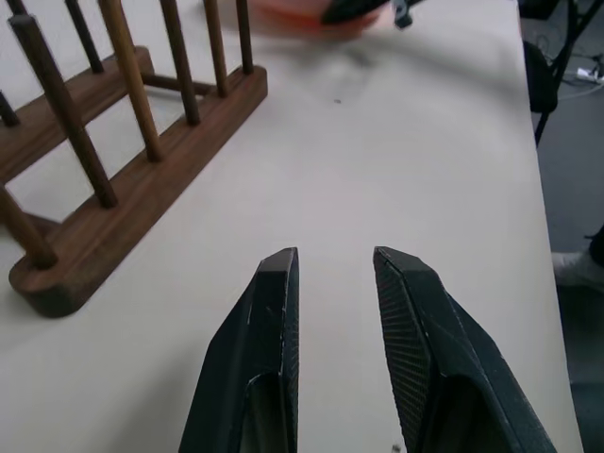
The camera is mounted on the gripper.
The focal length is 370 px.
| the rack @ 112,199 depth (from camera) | 176 mm |
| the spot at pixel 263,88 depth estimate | 274 mm |
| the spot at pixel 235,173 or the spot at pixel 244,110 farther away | the spot at pixel 244,110 |
